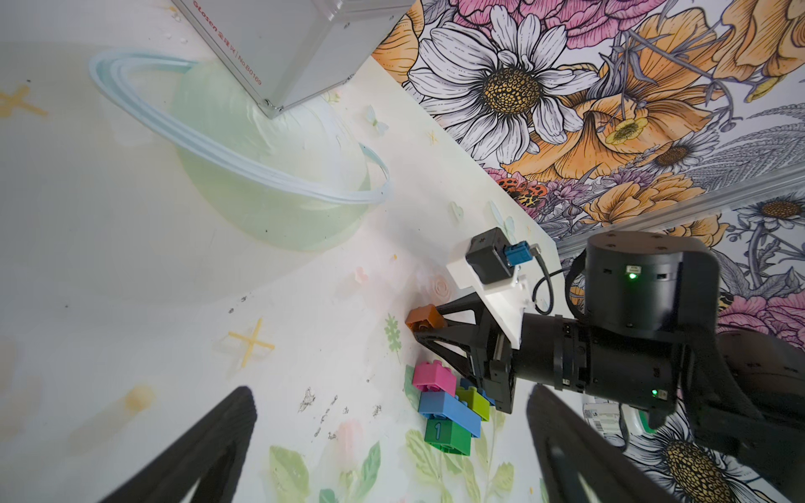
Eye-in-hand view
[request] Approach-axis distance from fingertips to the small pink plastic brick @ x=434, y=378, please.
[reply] About 12.9cm, forward only.
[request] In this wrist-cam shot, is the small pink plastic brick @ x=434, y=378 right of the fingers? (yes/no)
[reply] yes
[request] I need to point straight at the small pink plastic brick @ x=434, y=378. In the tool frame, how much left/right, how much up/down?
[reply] Go 4.0cm to the right and 14.8cm down.
